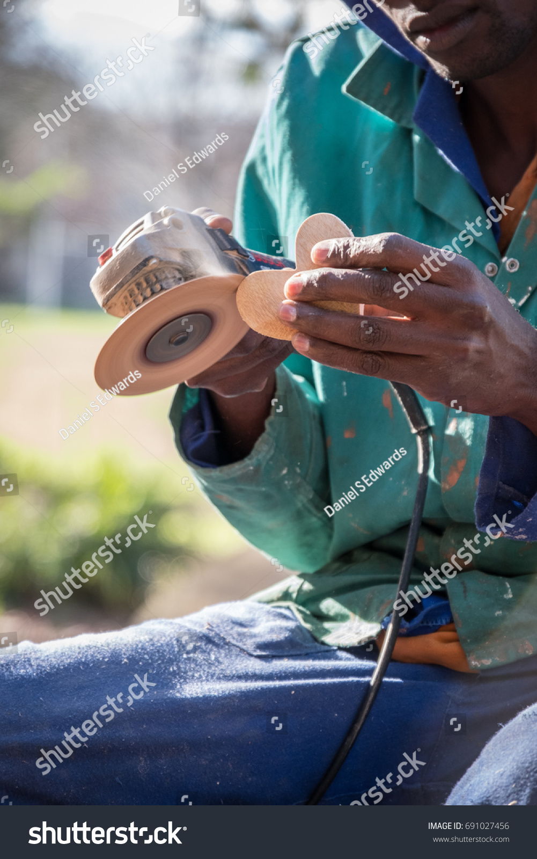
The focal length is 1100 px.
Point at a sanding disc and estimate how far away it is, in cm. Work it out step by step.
Location: (173, 334)
Opposite edges: (97, 382), (243, 277)
Apparent size = sqrt((243 - 97)^2 + (382 - 277)^2) = 180 px
Physical size ≈ 12.7 cm
Distance from the camera = focal length * physical size / apparent size = 1100 * 12.7 / 180 = 77.6 cm
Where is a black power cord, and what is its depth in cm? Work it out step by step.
Location: (405, 574)
Opposite edges: (316, 804), (415, 395)
Apparent size = sqrt((415 - 316)^2 + (804 - 395)^2) = 421 px
Physical size ≈ 32.2 cm
Distance from the camera = focal length * physical size / apparent size = 1100 * 32.2 / 421 = 84.1 cm
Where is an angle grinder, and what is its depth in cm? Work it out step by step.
Location: (190, 296)
Opposite edges: (100, 350), (347, 230)
Apparent size = sqrt((347 - 100)^2 + (350 - 230)^2) = 275 px
Physical size ≈ 18.6 cm
Distance from the camera = focal length * physical size / apparent size = 1100 * 18.6 / 275 = 74.4 cm
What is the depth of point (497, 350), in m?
0.71
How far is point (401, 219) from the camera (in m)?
0.92
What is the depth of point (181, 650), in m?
0.85
